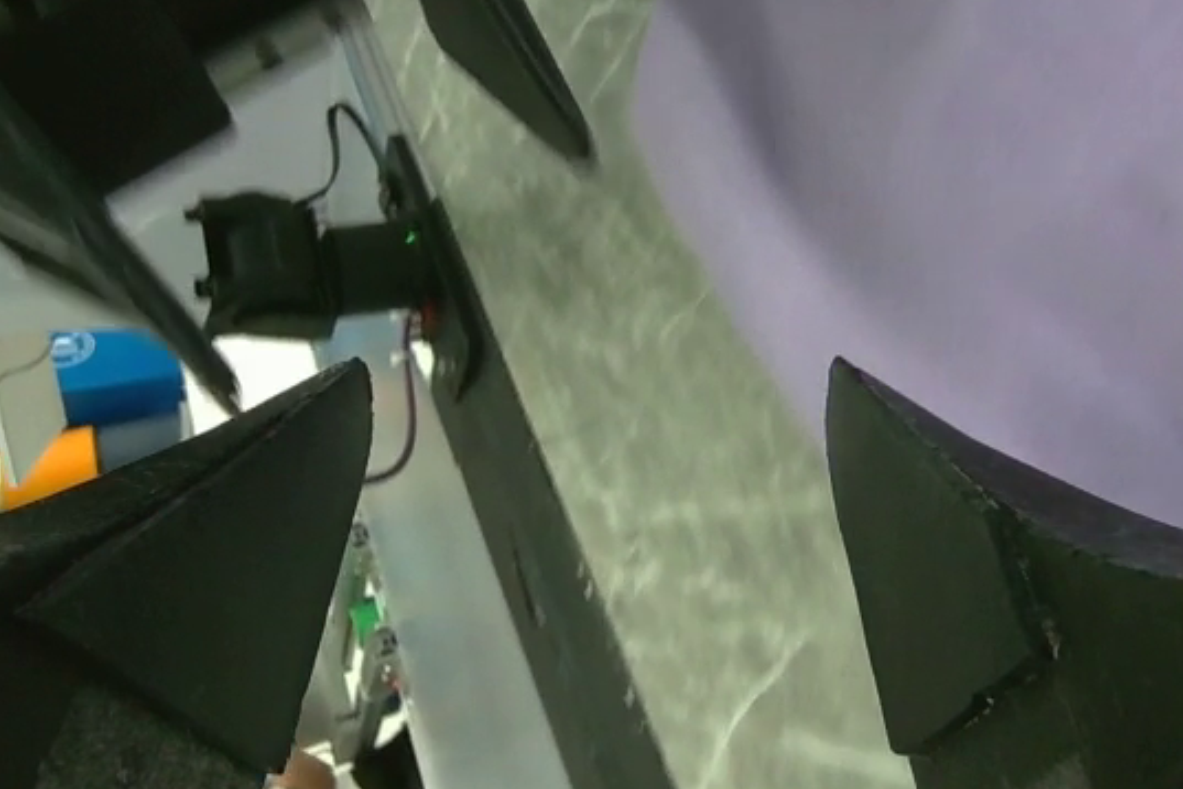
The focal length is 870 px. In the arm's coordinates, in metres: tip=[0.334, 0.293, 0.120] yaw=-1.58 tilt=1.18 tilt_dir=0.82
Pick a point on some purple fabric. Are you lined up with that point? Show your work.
Purple fabric: pixel (977, 71)
Going straight down, the gripper lands at: (947, 322)
Offset right in the image: about 0.005 m
Offset up in the image: about 0.053 m
Image right, in the arm's axes = (cos(yaw), sin(yaw)) = (cos(-1.58), sin(-1.58)) = (-0.009, -1.000)
Image up, in the arm's axes = (-sin(yaw), cos(yaw)) = (1.000, -0.009)
Move = offset right * image right + offset up * image up = 0.005 * (-0.009, -1.000) + 0.053 * (1.000, -0.009) = (0.053, -0.005) m
New position = tip + move = (0.334, 0.293) + (0.053, -0.005) = (0.387, 0.288) m
Length of the move = sqrt(0.053^2 + (-0.005)^2) = 0.053 m
Lined up (within 0.02 m)? 0.053 >= 0.02, so no
